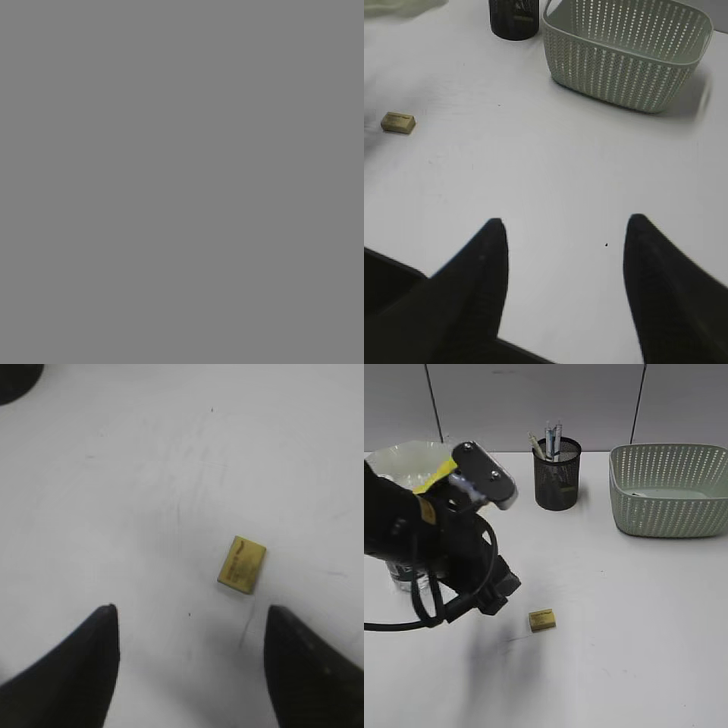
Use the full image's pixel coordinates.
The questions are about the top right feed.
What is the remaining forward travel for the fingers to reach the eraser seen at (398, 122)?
about 33cm
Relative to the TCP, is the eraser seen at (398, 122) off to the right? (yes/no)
no
